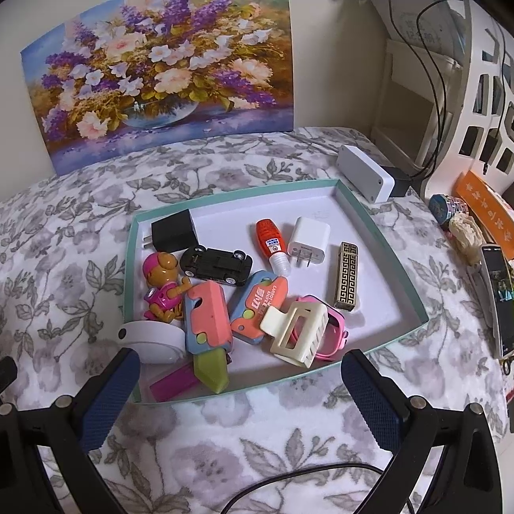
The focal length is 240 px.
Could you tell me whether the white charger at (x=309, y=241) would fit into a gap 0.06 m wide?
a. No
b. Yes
b. Yes

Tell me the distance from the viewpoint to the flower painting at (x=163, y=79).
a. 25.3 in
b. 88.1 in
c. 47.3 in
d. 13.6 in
d. 13.6 in

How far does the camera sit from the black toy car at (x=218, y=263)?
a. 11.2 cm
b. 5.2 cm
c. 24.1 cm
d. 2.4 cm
c. 24.1 cm

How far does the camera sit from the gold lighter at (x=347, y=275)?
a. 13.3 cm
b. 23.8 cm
b. 23.8 cm

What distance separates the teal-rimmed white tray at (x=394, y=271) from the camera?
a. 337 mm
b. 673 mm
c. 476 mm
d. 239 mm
d. 239 mm

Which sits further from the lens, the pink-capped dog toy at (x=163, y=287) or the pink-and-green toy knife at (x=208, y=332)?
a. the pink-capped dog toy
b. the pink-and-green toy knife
a. the pink-capped dog toy

